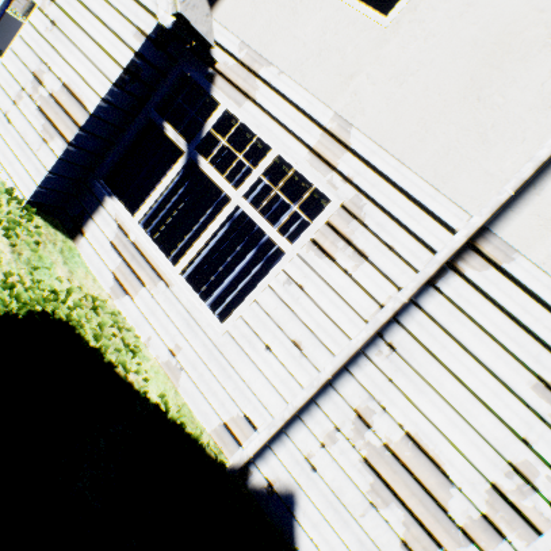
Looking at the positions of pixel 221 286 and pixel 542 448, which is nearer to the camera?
pixel 542 448

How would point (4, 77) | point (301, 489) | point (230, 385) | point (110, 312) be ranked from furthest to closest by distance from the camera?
point (4, 77)
point (110, 312)
point (230, 385)
point (301, 489)

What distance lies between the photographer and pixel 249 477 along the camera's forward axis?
4775mm

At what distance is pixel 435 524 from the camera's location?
13.6ft

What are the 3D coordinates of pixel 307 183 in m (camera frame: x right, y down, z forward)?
(0.37, -1.10, 5.01)

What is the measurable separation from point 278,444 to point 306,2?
15.9 feet

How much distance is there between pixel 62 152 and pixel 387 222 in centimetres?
397

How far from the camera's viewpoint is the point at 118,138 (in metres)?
5.56

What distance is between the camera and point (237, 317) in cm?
485

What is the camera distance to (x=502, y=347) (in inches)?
156

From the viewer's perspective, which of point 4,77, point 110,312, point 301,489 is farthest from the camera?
point 4,77

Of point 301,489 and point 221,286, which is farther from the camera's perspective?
point 221,286

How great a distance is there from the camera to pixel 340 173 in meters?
4.49

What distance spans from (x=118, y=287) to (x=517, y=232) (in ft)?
14.6

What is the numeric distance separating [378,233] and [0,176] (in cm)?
494

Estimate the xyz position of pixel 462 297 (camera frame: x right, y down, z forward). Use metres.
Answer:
(1.67, 0.17, 4.08)

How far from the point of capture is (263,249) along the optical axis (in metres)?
5.10

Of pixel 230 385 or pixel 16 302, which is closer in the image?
pixel 16 302

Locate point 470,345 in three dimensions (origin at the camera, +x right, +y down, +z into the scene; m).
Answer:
(1.71, 0.59, 4.06)

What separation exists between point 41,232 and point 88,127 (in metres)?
1.41

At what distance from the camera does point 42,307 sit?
4021 mm

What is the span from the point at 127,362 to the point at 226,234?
1.84 metres

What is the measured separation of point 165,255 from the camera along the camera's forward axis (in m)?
5.66
